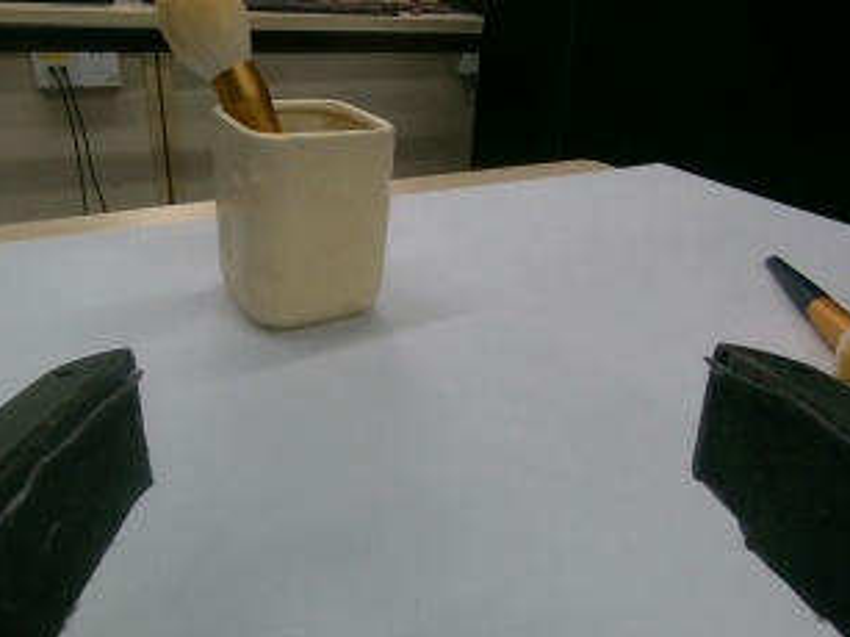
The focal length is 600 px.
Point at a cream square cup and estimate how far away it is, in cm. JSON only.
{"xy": [300, 178], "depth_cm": 29.1}
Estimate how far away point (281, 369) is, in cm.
30.9
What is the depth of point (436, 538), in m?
0.22
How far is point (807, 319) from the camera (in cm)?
39.0
